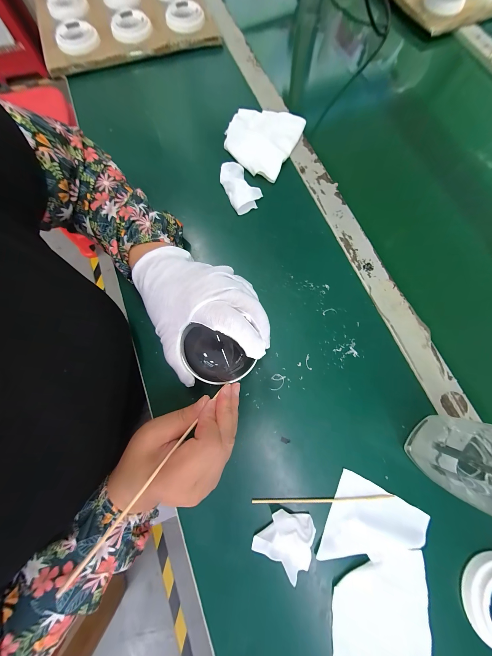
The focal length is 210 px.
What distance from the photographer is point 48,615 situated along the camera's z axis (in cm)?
16.7

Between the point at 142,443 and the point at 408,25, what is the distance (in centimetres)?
99.0

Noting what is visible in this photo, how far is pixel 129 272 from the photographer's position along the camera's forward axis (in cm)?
21.1

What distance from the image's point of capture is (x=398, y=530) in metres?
0.204

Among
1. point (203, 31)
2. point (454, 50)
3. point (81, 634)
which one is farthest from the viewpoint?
point (81, 634)

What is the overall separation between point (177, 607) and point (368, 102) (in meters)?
1.962

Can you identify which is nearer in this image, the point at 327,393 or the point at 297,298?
the point at 327,393

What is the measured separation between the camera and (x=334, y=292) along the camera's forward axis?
0.892 ft

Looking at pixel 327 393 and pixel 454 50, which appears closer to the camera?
pixel 327 393

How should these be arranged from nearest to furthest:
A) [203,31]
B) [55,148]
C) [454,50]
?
[55,148] → [203,31] → [454,50]

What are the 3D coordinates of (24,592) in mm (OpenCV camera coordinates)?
(-178, 213, 167)

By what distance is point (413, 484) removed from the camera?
21.7 cm

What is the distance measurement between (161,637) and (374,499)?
1174mm

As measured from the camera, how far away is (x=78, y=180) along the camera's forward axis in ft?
0.697

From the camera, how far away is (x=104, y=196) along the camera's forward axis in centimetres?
21.7

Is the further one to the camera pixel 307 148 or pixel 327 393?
pixel 307 148

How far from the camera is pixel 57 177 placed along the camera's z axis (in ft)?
0.643

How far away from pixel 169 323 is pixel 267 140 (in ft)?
1.100

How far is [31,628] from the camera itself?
163 mm

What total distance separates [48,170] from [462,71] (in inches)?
33.68

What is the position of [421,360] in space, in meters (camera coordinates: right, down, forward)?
(0.213, 0.040, 0.251)

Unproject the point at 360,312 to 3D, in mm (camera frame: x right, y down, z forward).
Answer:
(147, -19, 265)

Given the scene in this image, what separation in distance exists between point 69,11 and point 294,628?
3.238 ft
